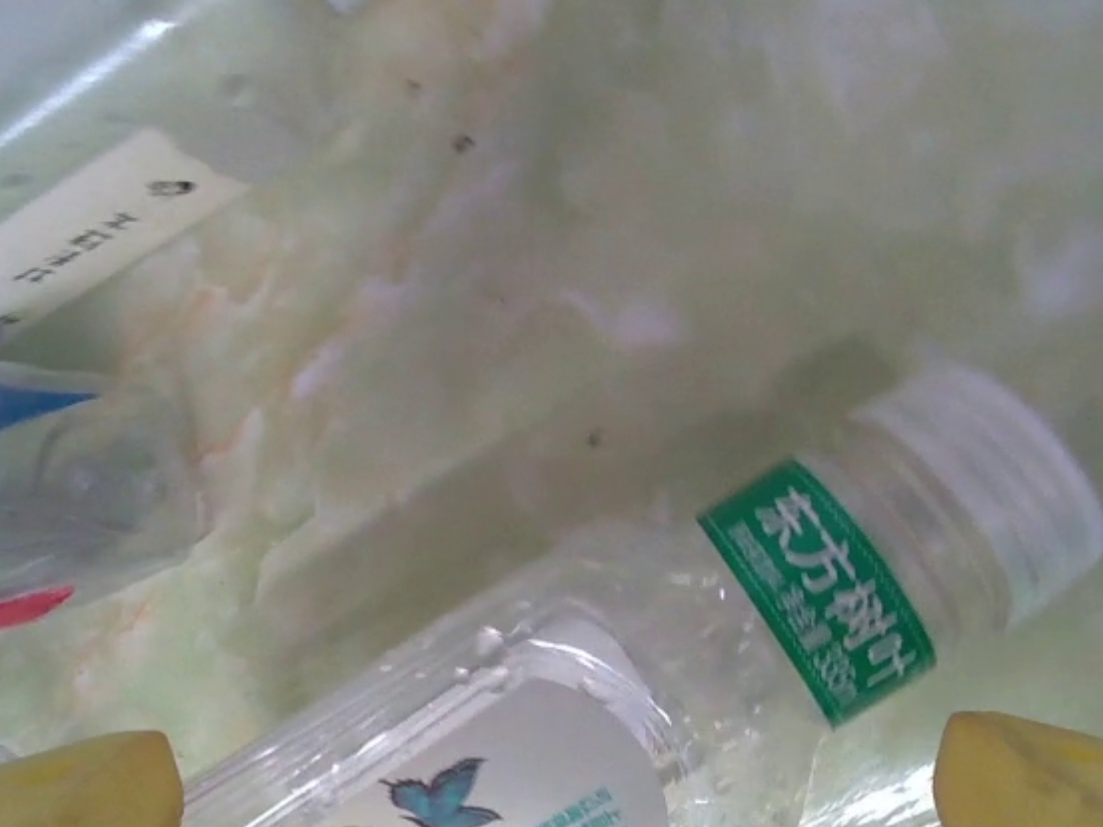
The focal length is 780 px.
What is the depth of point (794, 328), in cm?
15.1
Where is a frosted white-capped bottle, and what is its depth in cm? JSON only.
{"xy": [578, 758], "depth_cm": 10.4}
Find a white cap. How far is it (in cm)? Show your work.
Location: (986, 446)
Opposite edges: (919, 376), (1070, 583)
Size in pixels = sqrt((1070 - 919)^2 + (583 - 376)^2) = 256 px
True size: about 3.9 cm
Depth = focal length * true size / size in pixels = 780 * 3.9 / 256 = 11.9 cm
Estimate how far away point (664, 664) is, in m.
0.11
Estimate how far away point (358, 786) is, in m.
0.11
